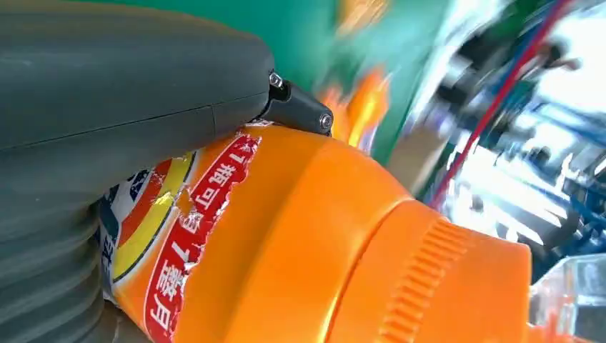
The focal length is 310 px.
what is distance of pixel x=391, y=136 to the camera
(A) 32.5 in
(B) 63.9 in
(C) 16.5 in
A
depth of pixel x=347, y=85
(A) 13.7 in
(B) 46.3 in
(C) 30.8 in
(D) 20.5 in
D
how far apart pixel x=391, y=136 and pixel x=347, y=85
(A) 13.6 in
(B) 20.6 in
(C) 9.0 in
A
